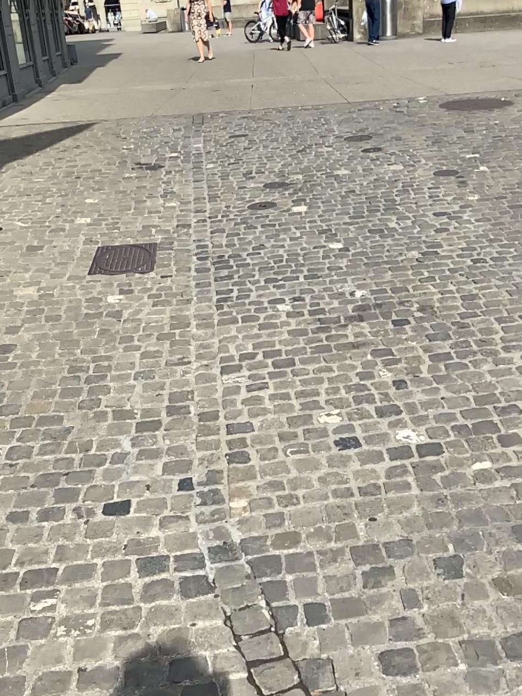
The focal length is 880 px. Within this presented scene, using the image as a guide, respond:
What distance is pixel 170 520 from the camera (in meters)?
2.72

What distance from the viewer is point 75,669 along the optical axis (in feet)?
7.00

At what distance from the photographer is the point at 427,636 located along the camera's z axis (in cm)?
216

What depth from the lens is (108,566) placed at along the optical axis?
99.4 inches

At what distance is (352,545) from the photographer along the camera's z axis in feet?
8.30

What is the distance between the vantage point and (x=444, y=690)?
6.55 feet

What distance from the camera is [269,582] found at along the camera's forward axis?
2.42 meters

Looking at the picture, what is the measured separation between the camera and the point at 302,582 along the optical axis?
241 centimetres

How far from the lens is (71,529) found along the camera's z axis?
8.88 feet
